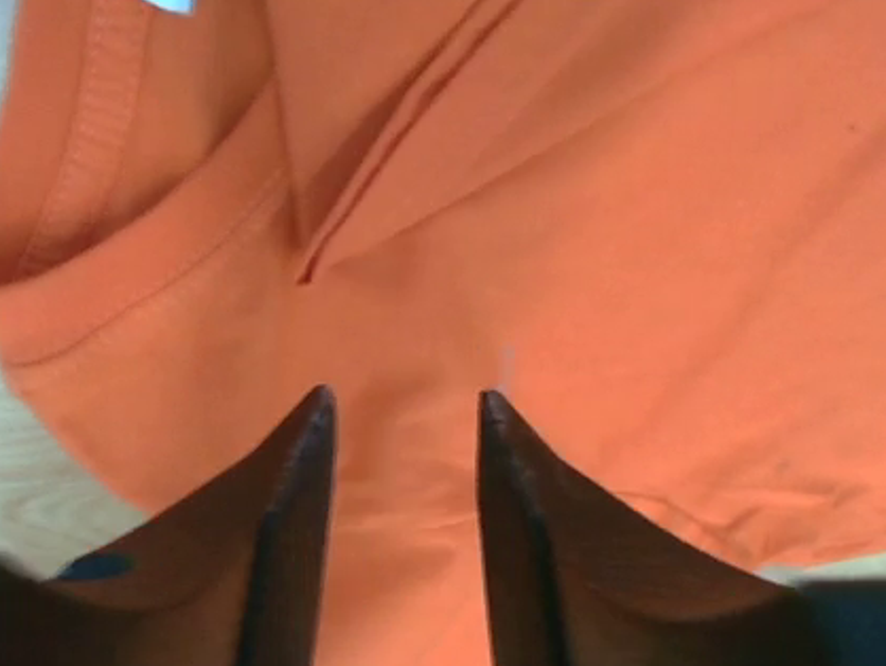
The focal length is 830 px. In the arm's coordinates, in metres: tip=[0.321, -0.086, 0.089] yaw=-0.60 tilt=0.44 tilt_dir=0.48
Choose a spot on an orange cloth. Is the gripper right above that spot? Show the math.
Orange cloth: pixel (643, 109)
Going straight down, the gripper lands at: (342, 242)
Gap right in the image ≈ 0.081 m
Gap up in the image ≈ 0.031 m
Image right, in the arm's axes = (cos(yaw), sin(yaw)) = (cos(-0.60), sin(-0.60)) = (0.825, -0.565)
Image up, in the arm's axes = (-sin(yaw), cos(yaw)) = (0.565, 0.825)
Move = gap right × image right + gap up × image up = 0.081 × (0.825, -0.565) + 0.031 × (0.565, 0.825) = (0.084, -0.020) m
Target = tip + move = (0.321, -0.086) + (0.084, -0.020) = (0.405, -0.106) m
Length of the move = √(0.084² + (-0.020)²) = 0.086 m
Lined up (within 0.02 m)? 0.086 ≥ 0.02, so no
